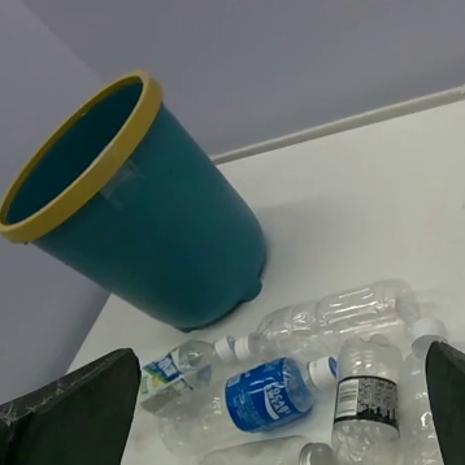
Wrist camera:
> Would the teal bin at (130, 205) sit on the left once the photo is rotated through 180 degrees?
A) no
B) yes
A
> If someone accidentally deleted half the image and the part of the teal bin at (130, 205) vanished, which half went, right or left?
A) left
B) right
A
